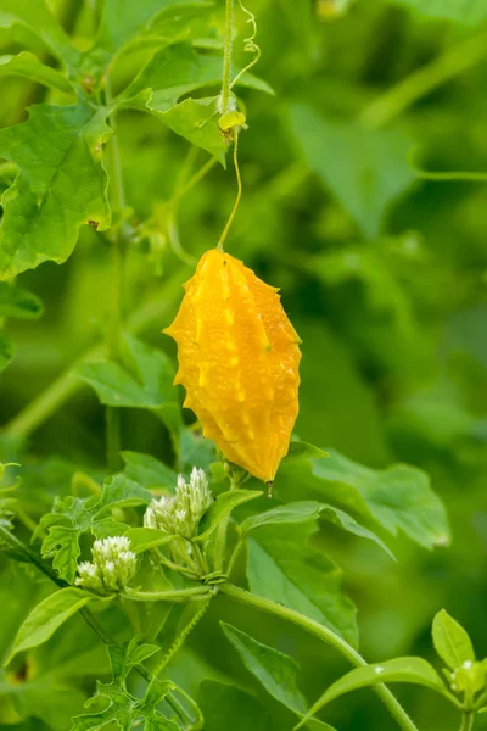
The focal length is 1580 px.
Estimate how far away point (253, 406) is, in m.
0.39
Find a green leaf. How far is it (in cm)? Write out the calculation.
Pixel: (311, 515)
Opposite edges: (246, 518), (388, 548)
Size in pixels = sqrt((388 - 246)^2 + (548 - 518)^2) = 145 px
Actual size: about 3.7 cm
Depth = focal length * actual size / size in pixels = 1580 * 3.7 / 145 = 40.3 cm
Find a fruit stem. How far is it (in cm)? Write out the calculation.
Pixel: (239, 191)
Opposite edges: (222, 250), (238, 128)
Size in pixels = sqrt((238 - 222)^2 + (250 - 128)^2) = 123 px
Actual size: about 3.1 cm
Depth = focal length * actual size / size in pixels = 1580 * 3.1 / 123 = 39.8 cm
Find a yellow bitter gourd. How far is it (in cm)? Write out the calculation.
Pixel: (238, 363)
Opposite edges: (213, 249), (264, 480)
Size in pixels = sqrt((264 - 213)^2 + (480 - 249)^2) = 237 px
Actual size: about 5.9 cm
Depth = focal length * actual size / size in pixels = 1580 * 5.9 / 237 = 39.3 cm
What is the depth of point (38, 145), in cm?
42.1
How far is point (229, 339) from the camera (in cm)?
38.8
